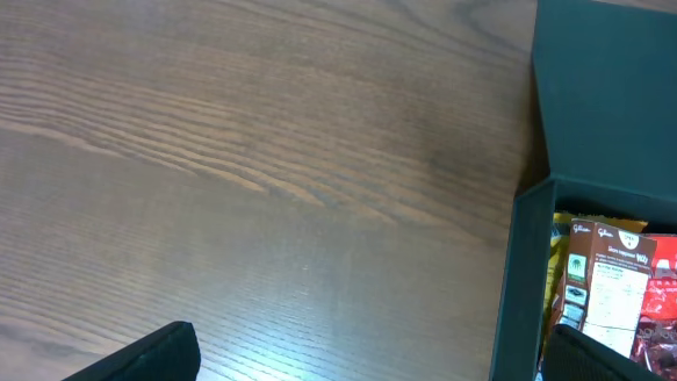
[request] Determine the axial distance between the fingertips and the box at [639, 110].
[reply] Projected onto the approach axis, the distance from the fingertips to the box at [639, 110] comes to 0.291 m.
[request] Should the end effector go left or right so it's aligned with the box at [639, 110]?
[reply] Aligning the TCP with the box at [639, 110] requires a shift to the right.
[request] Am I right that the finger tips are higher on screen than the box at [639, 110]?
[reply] No.
